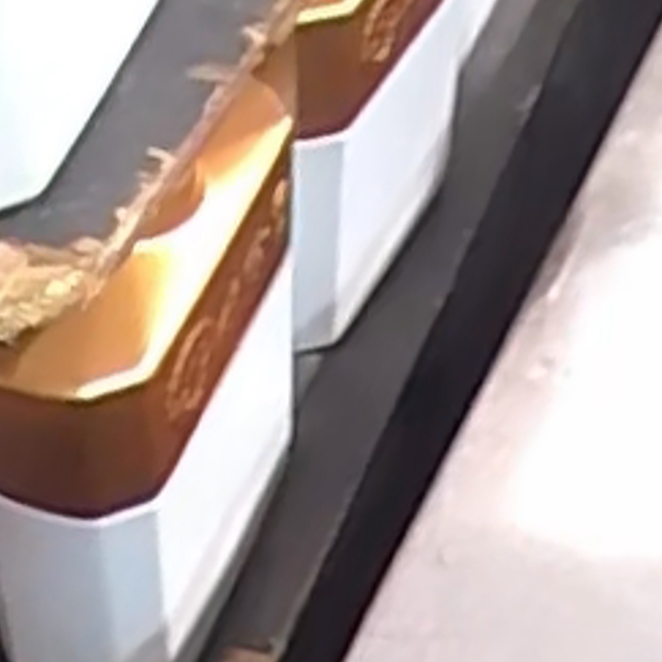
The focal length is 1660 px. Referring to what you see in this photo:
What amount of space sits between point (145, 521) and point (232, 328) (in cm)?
4.9

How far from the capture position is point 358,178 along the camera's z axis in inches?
18.87

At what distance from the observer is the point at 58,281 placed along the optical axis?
305mm

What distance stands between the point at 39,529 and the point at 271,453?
0.101m

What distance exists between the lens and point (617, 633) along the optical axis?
31.9 cm

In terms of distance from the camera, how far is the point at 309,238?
484mm

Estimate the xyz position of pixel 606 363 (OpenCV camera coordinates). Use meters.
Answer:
(0.059, 0.007, 0.366)

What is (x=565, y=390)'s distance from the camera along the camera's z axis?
0.363 meters

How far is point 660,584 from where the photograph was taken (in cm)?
32.6

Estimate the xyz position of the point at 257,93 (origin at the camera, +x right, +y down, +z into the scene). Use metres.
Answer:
(-0.018, -0.057, 0.400)

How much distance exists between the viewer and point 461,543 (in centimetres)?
33.7

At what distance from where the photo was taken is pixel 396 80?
474mm

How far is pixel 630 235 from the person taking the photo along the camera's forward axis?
1.268 ft

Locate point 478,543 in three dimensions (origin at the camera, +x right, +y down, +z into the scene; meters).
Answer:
(0.029, 0.042, 0.337)
